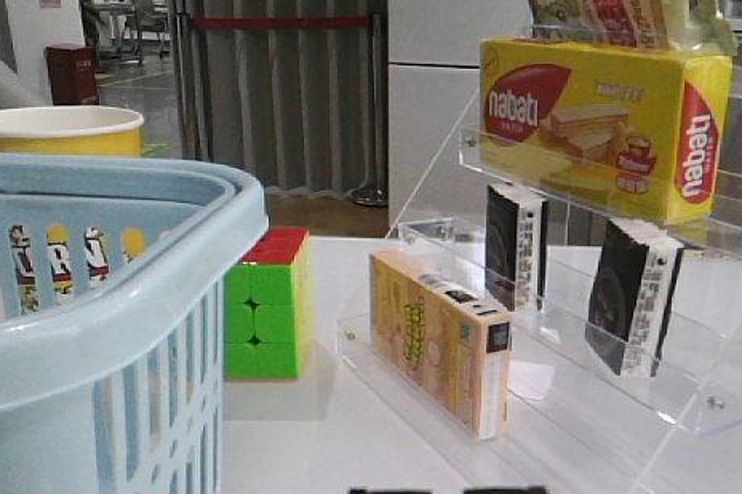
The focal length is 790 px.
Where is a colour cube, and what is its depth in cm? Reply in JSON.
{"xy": [266, 304], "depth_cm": 55.3}
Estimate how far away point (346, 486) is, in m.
0.46
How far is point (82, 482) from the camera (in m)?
0.25
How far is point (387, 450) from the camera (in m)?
0.50
